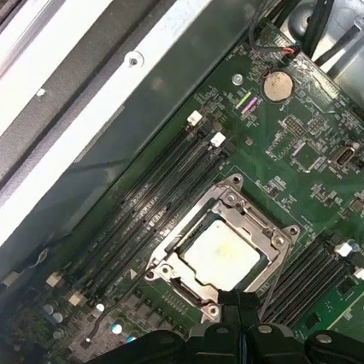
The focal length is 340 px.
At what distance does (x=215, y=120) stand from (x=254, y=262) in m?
0.106

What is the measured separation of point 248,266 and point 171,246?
0.057 metres

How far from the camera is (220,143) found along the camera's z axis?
23.3 cm

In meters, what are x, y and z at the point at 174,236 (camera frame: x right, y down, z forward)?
(-0.005, 0.040, 0.250)

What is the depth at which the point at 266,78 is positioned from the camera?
0.226 metres

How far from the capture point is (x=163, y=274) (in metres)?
0.251

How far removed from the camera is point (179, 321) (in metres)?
0.259

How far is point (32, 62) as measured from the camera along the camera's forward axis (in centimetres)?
27.0

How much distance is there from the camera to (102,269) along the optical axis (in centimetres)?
25.4

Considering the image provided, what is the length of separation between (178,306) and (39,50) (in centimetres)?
22.2

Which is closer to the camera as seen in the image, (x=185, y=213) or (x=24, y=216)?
(x=24, y=216)

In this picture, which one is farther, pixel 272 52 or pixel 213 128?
pixel 213 128

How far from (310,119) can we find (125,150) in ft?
0.426

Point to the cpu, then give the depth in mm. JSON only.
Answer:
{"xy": [217, 254], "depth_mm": 242}

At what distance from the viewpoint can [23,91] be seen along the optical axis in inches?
10.75

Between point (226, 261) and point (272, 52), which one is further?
point (226, 261)

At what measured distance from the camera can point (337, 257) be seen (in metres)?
0.227

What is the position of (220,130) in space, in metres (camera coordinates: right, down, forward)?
(0.027, -0.036, 0.237)
